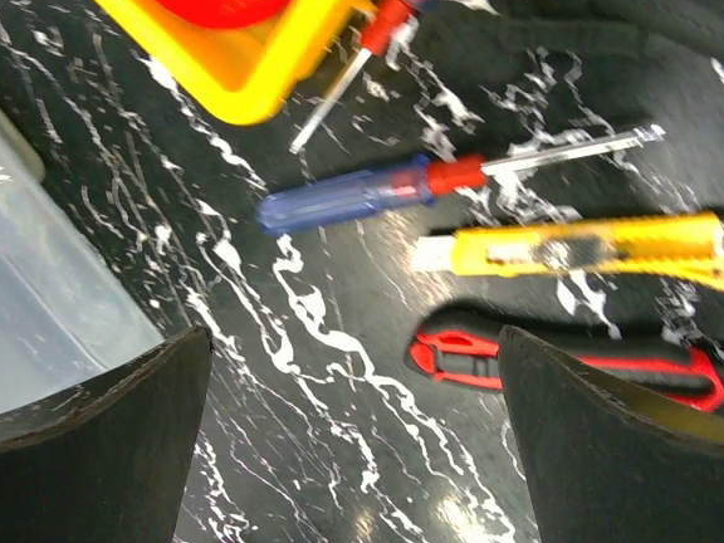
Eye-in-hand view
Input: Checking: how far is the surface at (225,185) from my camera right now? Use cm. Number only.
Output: 28.2
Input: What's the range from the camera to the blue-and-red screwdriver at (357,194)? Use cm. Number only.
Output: 23.6
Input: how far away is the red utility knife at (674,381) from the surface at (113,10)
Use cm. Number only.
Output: 28.7
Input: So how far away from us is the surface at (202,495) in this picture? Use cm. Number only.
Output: 40.7
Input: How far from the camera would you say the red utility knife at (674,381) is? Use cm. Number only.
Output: 22.2
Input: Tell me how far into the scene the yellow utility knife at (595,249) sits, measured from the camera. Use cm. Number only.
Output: 21.3
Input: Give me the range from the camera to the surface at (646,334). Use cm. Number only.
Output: 23.0
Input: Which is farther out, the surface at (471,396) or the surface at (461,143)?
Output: surface at (471,396)
